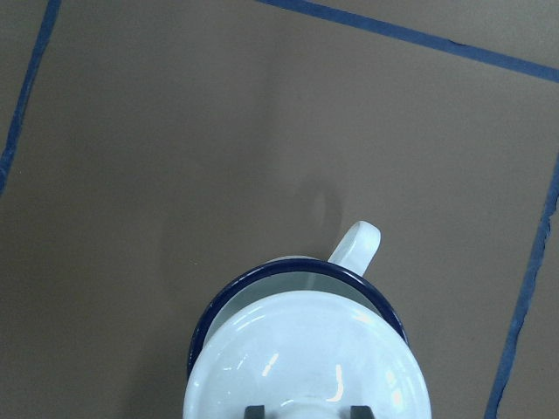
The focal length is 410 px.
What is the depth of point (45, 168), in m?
0.307
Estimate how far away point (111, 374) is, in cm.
30.3
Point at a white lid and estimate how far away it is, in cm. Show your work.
Location: (306, 358)
Endpoints: (199, 354), (411, 354)
Size in the image = 411 - 199 = 212 px
Real size ≈ 8.4 cm
Depth = focal length · real size / size in the image = 410 · 8.4 / 212 = 16.2 cm
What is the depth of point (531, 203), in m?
0.297
